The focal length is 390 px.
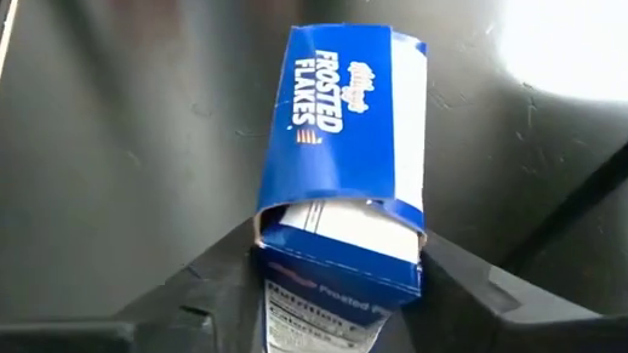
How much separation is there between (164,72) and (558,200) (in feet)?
0.896

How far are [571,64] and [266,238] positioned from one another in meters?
0.334

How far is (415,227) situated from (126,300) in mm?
161

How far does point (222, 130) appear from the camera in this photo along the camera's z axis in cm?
25.2

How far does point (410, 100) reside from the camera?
0.098 meters

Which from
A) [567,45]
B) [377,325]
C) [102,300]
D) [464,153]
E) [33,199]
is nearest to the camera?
[377,325]

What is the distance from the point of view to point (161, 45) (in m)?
0.298

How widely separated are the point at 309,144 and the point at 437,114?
20.9 centimetres

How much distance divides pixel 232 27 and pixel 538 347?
0.317 metres

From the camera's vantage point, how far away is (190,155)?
23.9 cm

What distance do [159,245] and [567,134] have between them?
270mm

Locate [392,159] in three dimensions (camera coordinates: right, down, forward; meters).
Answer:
(0.017, -0.004, 0.086)

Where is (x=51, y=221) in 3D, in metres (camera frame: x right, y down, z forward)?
(-0.143, 0.024, 0.207)

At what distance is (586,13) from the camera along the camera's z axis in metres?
0.364

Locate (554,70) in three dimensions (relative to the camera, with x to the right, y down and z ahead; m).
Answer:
(0.187, -0.082, 0.311)

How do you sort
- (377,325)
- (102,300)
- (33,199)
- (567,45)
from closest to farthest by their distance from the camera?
(377,325)
(102,300)
(33,199)
(567,45)

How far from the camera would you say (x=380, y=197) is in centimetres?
8.0

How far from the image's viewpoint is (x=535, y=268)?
0.694 ft

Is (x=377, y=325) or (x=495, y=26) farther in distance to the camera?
(x=495, y=26)

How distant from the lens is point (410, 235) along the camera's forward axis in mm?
82

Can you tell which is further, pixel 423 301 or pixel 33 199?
pixel 33 199

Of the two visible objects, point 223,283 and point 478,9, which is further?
point 478,9

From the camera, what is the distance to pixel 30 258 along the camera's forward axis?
195mm
